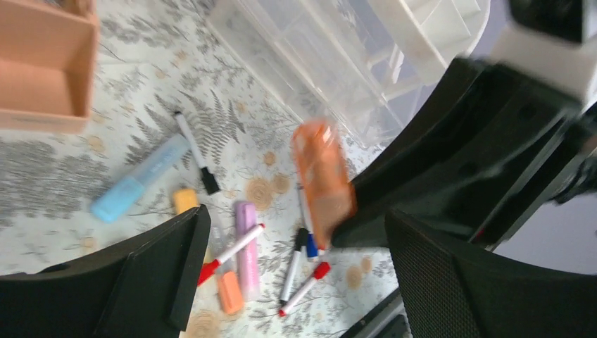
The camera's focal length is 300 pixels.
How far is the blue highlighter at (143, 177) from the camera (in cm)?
30.0
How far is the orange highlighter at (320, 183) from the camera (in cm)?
14.7
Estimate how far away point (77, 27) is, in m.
0.229
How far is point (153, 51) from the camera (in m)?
0.351
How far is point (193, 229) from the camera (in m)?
0.126
